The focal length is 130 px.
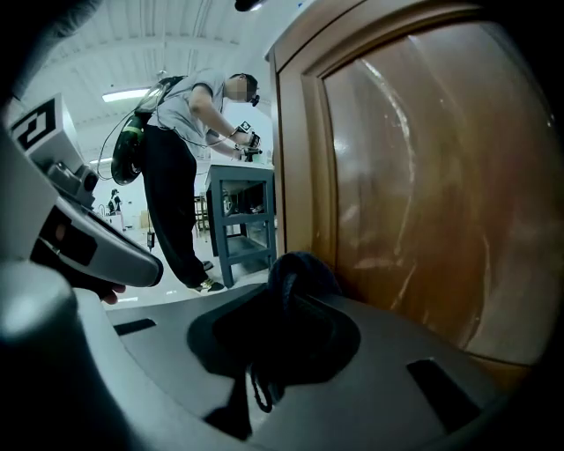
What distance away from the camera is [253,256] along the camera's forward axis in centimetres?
85.9

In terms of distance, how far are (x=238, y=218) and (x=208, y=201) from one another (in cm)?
66.3

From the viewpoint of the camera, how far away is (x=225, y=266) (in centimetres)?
76.3

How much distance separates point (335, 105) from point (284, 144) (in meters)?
0.06

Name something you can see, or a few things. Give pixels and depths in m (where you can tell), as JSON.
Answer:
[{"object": "brown wooden cabinet door", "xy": [424, 193]}, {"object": "cloth", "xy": [295, 275], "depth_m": 0.090}]

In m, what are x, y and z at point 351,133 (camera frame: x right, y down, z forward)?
(0.045, -0.056, 0.069)

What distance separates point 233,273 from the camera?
36.62 inches

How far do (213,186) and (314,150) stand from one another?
2.386 ft

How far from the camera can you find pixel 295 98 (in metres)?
0.09

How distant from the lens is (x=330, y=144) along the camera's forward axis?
0.266 ft

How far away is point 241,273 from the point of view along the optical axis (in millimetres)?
942

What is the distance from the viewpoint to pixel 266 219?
875 millimetres

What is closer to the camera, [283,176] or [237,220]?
[283,176]

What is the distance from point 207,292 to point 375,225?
861 millimetres

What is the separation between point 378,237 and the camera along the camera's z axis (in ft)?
0.21

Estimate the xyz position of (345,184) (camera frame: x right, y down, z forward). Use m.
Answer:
(0.041, -0.024, 0.079)

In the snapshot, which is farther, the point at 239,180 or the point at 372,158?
the point at 239,180

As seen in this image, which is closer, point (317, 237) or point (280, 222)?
point (317, 237)
